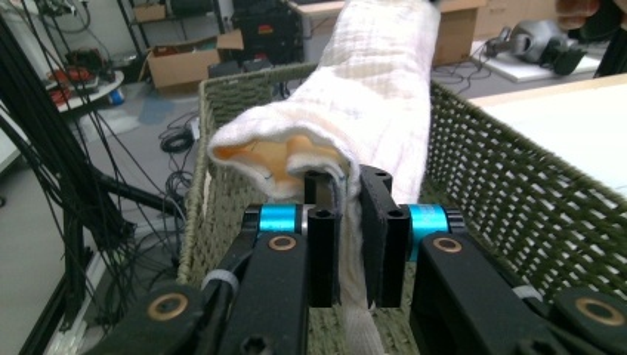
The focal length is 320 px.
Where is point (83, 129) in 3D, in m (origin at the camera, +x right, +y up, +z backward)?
(-1.501, 0.314, -2.076)

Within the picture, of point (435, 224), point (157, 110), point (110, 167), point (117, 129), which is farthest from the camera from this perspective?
point (157, 110)

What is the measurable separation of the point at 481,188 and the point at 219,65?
5.729ft

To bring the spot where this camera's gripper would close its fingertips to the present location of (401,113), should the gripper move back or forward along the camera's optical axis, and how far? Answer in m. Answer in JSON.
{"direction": "forward", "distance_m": 0.087}

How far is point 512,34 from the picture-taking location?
2354 millimetres

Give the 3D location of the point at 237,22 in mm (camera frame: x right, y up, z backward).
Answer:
(-607, 1230, -2541)

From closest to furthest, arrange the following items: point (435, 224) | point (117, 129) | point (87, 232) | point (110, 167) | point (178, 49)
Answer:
1. point (435, 224)
2. point (87, 232)
3. point (110, 167)
4. point (117, 129)
5. point (178, 49)

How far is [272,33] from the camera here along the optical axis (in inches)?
102.92

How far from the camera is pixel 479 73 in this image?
7.590 ft

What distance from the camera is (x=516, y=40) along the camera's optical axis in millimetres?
2261

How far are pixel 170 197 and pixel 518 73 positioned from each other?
7.499ft

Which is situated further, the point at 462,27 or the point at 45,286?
the point at 462,27

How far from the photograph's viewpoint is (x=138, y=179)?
162.1 cm

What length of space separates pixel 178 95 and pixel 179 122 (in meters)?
0.470

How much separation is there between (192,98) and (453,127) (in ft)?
7.752

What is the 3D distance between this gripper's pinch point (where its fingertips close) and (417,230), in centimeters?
3.9

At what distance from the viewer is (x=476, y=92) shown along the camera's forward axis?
2.072m

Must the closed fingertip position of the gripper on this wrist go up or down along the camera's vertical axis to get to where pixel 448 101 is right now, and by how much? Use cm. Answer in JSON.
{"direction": "up", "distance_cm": 8.5}

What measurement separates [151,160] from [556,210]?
186.4cm

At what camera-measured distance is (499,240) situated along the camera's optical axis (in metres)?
0.280

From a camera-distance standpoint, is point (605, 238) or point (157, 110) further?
point (157, 110)

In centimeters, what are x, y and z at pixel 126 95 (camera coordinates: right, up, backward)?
(-148.0, 65.0, -252.0)

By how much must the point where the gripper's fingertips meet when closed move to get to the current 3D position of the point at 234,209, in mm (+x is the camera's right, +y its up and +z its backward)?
(-103, -30, -263)

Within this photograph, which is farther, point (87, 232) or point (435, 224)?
point (87, 232)

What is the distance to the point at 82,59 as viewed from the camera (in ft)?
8.208

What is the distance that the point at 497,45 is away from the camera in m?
2.405

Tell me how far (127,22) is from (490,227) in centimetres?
304.5
